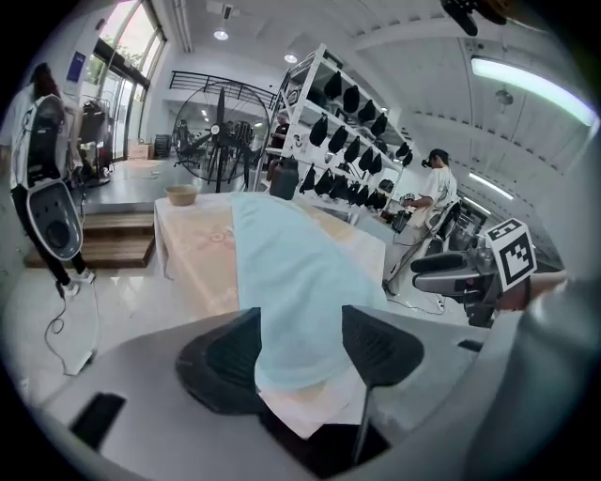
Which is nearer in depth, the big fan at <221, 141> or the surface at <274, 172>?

the surface at <274, 172>

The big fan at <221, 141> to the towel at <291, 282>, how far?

around 120.8 centimeters

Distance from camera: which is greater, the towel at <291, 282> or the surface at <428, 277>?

the towel at <291, 282>

